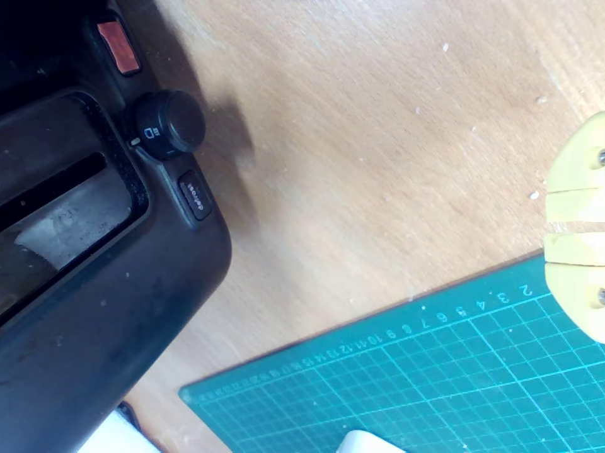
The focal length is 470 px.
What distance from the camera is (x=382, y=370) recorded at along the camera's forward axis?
0.38 m

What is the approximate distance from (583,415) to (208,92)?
32.7 centimetres

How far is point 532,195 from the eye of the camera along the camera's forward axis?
10.26 inches

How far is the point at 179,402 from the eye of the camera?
1.766 feet

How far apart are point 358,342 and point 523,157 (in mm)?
187

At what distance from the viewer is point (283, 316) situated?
393 mm

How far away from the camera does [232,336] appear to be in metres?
0.44

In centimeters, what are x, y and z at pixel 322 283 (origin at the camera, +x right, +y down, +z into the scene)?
(1.5, 4.3, 35.5)

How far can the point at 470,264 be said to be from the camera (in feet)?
0.97

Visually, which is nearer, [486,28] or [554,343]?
[486,28]

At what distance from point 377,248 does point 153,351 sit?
0.15 meters

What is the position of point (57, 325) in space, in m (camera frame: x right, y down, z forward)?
(-0.107, 0.043, 0.205)

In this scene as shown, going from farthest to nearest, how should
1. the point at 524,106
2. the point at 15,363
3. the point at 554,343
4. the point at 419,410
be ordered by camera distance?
the point at 419,410
the point at 554,343
the point at 524,106
the point at 15,363

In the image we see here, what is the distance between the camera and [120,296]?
9.25 inches

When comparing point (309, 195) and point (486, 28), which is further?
point (309, 195)

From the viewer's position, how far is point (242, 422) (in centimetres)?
50.3

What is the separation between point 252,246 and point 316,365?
122 mm

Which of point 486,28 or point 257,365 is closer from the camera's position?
point 486,28

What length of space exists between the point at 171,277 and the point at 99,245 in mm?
48

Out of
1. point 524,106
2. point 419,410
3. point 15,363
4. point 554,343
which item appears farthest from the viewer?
point 419,410

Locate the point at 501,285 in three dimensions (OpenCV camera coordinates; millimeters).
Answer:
(121, 36, 294)

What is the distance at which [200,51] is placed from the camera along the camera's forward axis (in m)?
0.30

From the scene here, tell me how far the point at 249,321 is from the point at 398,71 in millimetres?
249
